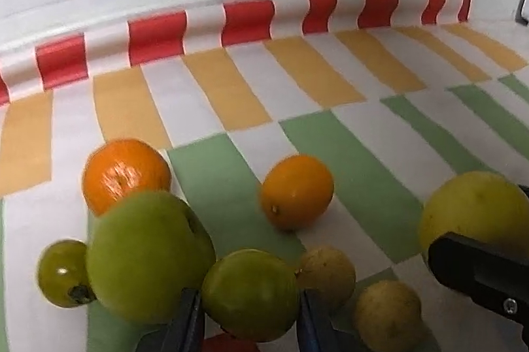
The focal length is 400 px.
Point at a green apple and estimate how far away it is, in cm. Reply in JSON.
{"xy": [150, 248], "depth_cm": 12.6}
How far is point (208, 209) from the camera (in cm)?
19.5
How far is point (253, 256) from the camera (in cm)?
11.5
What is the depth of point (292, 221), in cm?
17.7
